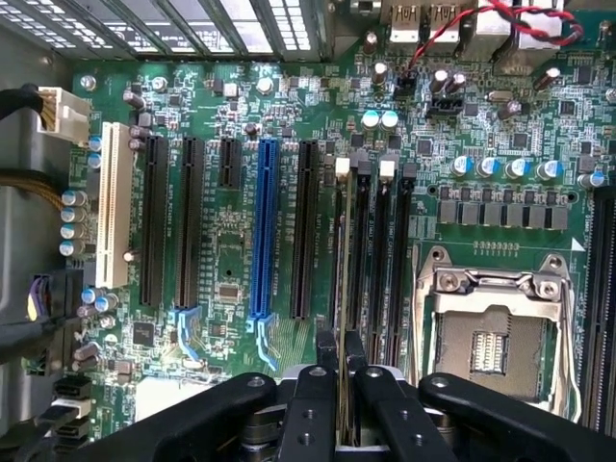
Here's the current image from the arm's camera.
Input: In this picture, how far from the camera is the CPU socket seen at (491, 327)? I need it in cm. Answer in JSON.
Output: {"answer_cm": 18.6}
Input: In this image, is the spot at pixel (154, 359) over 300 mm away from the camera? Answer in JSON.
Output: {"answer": false}
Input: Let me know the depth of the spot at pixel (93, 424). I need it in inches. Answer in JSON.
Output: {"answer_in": 8.4}
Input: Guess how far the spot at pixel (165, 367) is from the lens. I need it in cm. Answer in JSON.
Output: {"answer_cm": 20.8}
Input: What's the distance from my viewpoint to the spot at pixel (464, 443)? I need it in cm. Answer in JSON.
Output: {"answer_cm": 9.6}
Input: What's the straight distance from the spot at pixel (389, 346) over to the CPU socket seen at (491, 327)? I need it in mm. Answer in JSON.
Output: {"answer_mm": 51}
